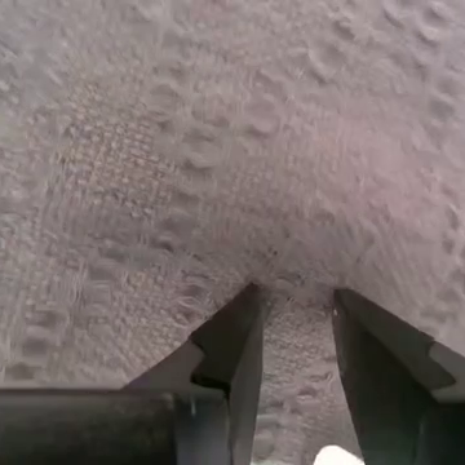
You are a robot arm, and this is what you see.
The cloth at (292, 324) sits 0.6 centimeters from the gripper's fingertips.
